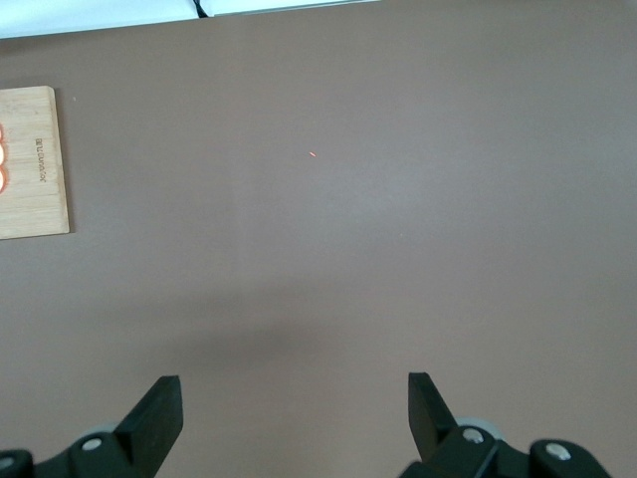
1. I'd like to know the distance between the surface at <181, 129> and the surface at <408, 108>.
around 37.5cm
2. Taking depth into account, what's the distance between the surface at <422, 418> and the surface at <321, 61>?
around 61.3cm
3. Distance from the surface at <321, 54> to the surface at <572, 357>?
around 65.3cm
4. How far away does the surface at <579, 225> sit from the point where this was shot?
around 63.2cm
